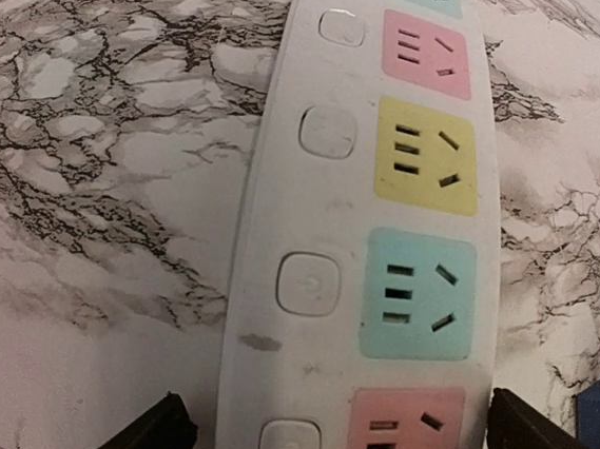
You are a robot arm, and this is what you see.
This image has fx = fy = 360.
**Question:** Which side of the frame should the arm head for if it wants to avoid the blue cube socket @ column 420, row 277: right or left?
1) left
2) right
**Answer:** 1) left

**Question:** Should someone behind the camera, looking the same way, grab the yellow cube socket @ column 425, row 164 with their left or right hand to avoid reaching across their body?
1) left
2) right
**Answer:** 2) right

**Question:** With x growing to the right, is centre_x minus the blue cube socket @ column 420, row 277's x less than zero?
1) no
2) yes
**Answer:** 2) yes

